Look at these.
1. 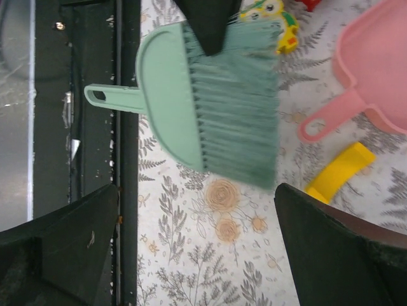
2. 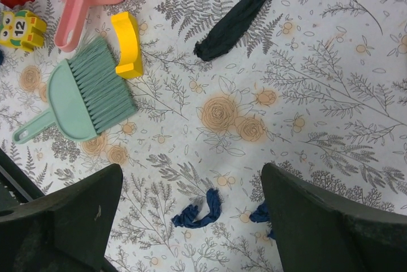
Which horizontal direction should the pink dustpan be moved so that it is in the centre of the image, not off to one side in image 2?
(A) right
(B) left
A
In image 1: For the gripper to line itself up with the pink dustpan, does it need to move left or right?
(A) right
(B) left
A
